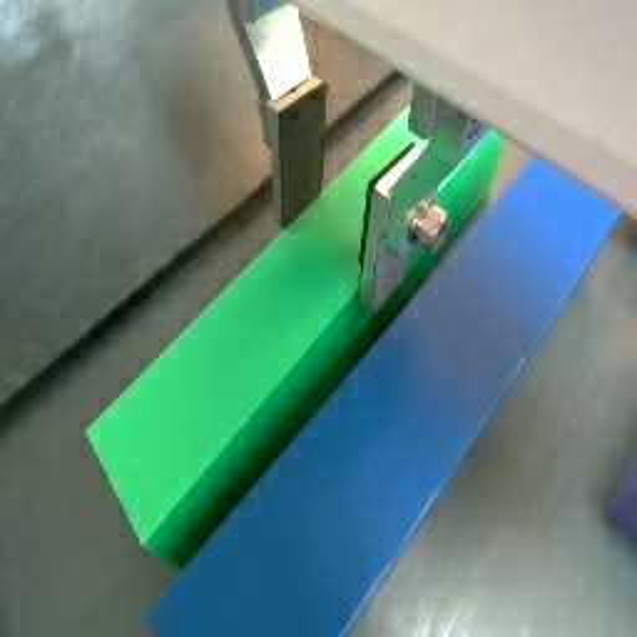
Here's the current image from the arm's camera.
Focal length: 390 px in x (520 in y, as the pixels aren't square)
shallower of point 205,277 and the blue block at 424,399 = blue block at 424,399
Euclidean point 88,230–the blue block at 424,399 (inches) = 6
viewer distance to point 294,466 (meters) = 0.11
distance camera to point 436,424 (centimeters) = 12
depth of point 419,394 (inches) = 5
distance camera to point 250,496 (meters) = 0.11
